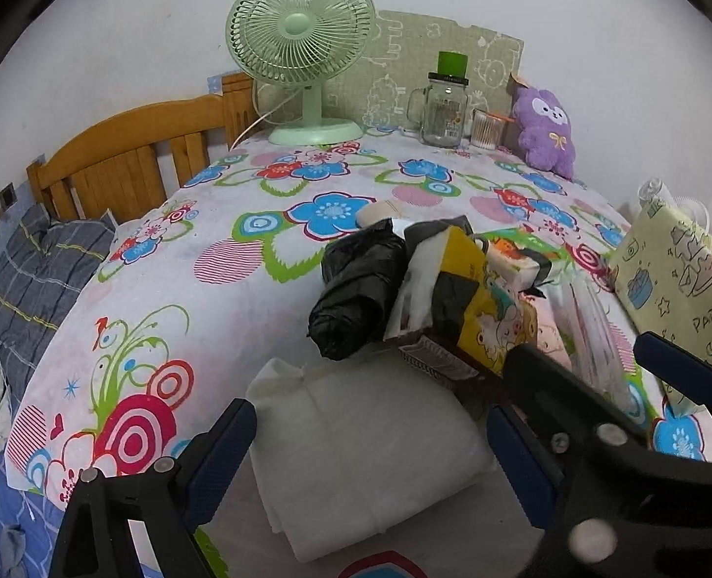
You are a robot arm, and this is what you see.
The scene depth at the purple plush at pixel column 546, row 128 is 44.7 centimeters.
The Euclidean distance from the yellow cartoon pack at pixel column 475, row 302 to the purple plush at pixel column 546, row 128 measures 57.4 centimeters.
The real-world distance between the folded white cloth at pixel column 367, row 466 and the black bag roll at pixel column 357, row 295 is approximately 6.4 centimeters.
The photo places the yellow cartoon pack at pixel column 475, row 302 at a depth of 10.7 centimeters.
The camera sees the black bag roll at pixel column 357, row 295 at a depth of 11.3 centimeters.
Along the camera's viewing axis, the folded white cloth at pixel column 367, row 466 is 9.7 centimeters out.
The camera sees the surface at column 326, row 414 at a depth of 11.3 centimeters.
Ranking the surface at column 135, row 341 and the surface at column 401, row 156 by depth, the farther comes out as the surface at column 401, row 156.
